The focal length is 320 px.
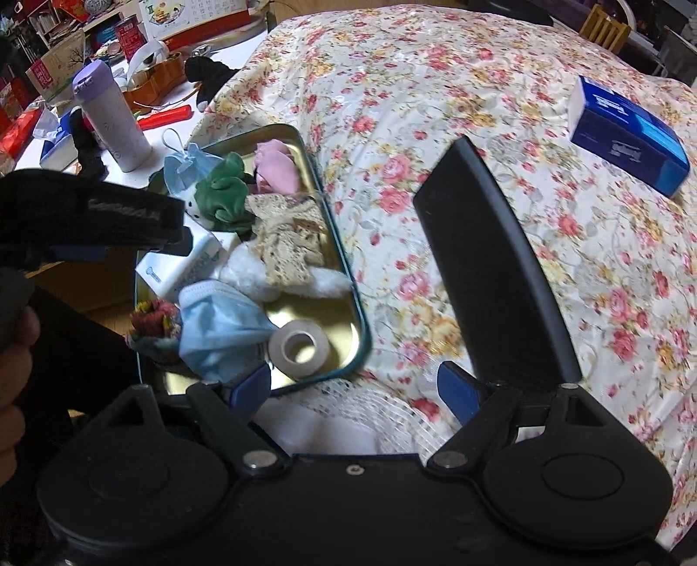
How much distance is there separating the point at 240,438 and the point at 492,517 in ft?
0.172

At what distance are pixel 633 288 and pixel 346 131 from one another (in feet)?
0.984

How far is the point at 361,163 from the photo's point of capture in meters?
0.277

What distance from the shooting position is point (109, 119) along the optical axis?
11.64 inches

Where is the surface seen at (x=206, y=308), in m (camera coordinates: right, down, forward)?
(-0.112, 0.015, 0.223)

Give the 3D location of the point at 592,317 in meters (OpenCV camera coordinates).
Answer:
(0.168, 0.021, 0.189)

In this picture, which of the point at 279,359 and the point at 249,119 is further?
the point at 249,119

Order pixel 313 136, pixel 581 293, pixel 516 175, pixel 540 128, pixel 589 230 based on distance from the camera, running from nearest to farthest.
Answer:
pixel 581 293 < pixel 589 230 < pixel 516 175 < pixel 540 128 < pixel 313 136

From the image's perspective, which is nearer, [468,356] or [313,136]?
[468,356]

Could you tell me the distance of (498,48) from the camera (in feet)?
1.113

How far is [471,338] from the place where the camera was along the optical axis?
192 mm

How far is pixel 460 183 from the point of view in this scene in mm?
186

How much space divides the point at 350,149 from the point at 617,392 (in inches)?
12.14

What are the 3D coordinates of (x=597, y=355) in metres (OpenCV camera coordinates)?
(0.167, 0.047, 0.179)

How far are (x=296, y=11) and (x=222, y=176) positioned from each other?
34.96 inches

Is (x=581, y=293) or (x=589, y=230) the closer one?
(x=581, y=293)

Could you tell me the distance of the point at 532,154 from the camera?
25.6 cm

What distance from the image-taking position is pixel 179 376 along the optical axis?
0.835 feet

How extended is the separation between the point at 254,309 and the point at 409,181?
16.2 cm

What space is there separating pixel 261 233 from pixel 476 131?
0.712ft

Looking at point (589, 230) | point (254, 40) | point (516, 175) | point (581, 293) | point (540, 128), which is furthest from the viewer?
point (254, 40)

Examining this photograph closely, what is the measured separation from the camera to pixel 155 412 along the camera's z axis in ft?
0.216

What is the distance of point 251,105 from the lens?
0.362 m
